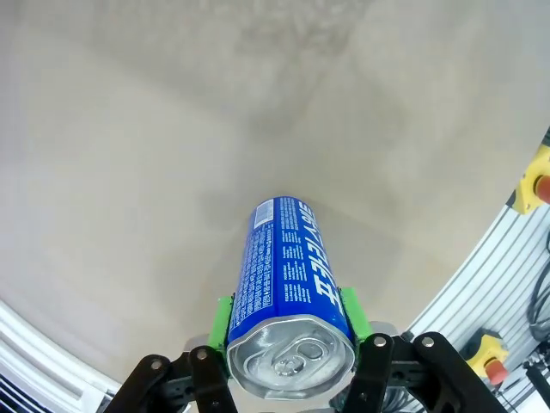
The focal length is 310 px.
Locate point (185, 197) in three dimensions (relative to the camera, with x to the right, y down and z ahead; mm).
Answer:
(-78, -20, 241)

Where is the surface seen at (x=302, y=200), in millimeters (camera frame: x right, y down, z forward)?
(17, -18, 242)

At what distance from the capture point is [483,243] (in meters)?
0.414

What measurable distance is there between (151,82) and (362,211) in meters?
0.195

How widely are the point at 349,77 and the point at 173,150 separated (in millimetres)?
144

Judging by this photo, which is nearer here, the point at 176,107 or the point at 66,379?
the point at 176,107

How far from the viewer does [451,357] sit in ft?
0.287

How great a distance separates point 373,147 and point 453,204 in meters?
0.092

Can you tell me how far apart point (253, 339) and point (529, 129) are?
29.4cm

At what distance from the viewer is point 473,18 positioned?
0.594 ft

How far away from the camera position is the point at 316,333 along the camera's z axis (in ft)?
0.359

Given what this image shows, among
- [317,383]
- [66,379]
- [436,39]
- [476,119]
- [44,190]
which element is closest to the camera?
[317,383]

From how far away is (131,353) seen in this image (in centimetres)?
31.2

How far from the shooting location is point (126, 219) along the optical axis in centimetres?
24.8

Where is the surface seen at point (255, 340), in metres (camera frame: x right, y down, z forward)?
(-0.010, 0.043, 0.109)

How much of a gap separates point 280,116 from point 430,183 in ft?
0.438

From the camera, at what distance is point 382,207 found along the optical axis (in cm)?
24.5

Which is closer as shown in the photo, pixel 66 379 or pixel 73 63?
pixel 73 63

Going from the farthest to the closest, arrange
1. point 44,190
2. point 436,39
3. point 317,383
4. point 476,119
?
1. point 44,190
2. point 476,119
3. point 436,39
4. point 317,383

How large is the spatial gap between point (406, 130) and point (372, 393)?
200 millimetres

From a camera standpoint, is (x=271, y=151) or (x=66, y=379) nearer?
(x=271, y=151)

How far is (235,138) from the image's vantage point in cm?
22.4

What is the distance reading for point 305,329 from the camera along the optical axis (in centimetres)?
10.9
